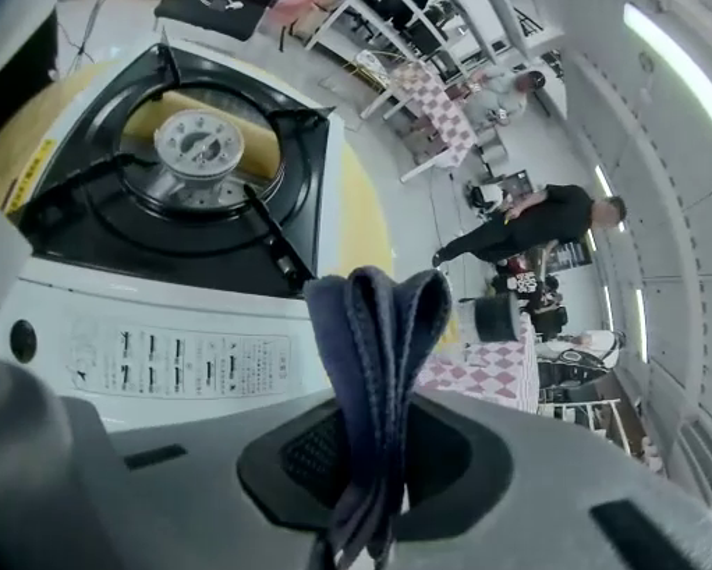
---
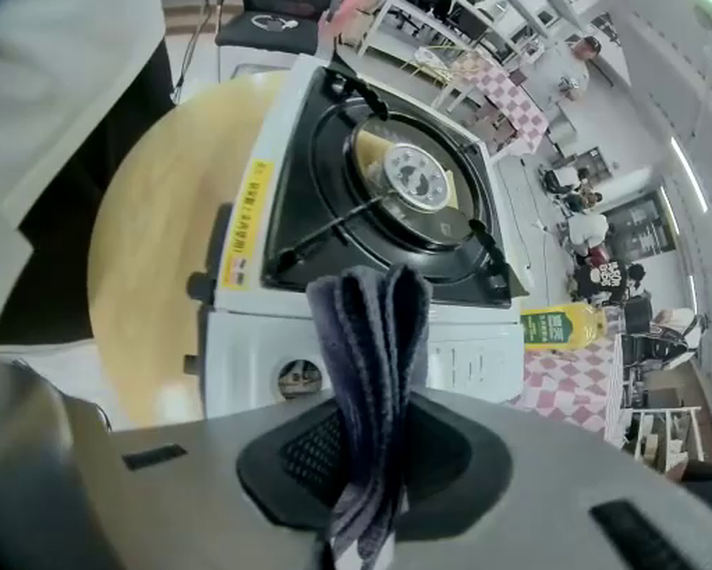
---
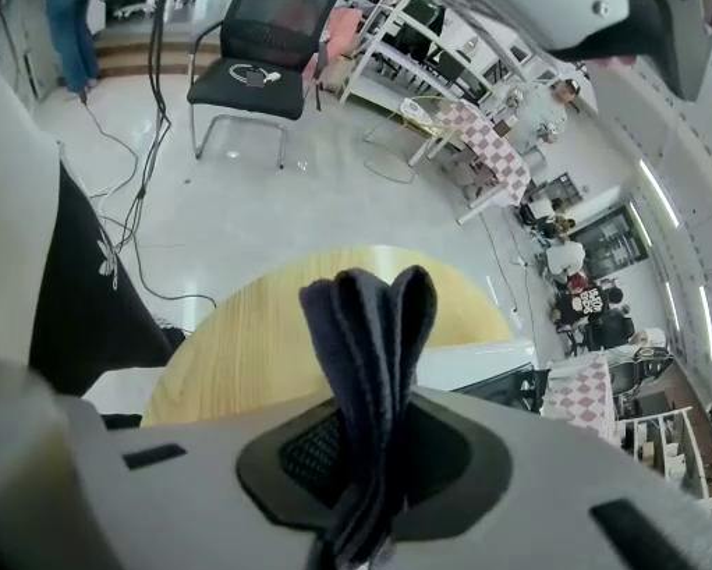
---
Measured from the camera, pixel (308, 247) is 3.5 feet away.
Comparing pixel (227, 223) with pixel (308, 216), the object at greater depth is pixel (308, 216).
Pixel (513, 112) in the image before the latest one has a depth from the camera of 3.4 feet.
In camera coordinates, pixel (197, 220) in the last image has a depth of 2.7 feet.
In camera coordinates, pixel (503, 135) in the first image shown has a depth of 13.6 feet.
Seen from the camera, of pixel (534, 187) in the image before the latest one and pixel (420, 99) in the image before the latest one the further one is pixel (534, 187) in the image before the latest one.
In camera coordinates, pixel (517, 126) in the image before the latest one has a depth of 3.6 feet.
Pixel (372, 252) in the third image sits 0.8 feet from the camera.
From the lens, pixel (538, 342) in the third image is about 6.3 feet away.
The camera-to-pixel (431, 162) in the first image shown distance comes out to 5.3 feet.
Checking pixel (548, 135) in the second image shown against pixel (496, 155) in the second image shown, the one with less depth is pixel (496, 155) in the second image shown.
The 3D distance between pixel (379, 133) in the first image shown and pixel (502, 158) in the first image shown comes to 16.3 feet.
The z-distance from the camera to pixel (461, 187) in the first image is 10.8 feet.
